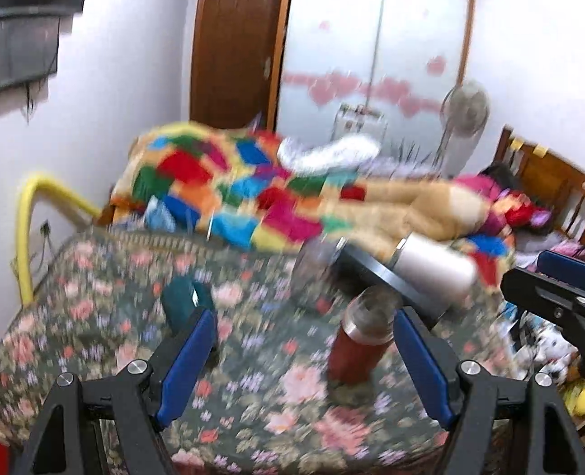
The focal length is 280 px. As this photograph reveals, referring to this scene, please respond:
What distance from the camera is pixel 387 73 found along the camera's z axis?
1.834 m

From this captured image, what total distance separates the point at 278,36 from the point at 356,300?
2.122 metres

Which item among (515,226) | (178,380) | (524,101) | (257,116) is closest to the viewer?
(178,380)

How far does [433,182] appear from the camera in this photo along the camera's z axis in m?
0.781

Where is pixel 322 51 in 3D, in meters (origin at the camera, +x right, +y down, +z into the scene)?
(0.215, -1.430, 1.780)

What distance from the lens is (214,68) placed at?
7.726ft

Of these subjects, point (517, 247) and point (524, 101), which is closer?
point (517, 247)

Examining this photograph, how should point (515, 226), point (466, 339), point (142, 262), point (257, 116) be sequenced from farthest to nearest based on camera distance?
1. point (257, 116)
2. point (515, 226)
3. point (142, 262)
4. point (466, 339)

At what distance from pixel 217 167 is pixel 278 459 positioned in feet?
2.749

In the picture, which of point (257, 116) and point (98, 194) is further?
point (257, 116)

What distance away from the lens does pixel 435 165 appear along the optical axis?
6.436ft

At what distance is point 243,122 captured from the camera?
2.676m

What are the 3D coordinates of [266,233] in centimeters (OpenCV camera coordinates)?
(-6.3, -0.9, 66.3)

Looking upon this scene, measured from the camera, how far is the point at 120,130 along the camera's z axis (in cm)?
155.6

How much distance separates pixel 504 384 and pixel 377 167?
0.931m

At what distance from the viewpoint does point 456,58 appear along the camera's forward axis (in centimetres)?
166.9

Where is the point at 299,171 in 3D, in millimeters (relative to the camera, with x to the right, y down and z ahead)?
(27, -246, 1012)

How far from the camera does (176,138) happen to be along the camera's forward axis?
0.867 metres

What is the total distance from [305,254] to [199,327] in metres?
0.282

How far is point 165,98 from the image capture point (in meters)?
2.147

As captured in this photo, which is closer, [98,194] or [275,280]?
[275,280]

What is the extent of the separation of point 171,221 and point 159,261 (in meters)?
0.110

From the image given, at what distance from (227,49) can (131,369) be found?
2946mm
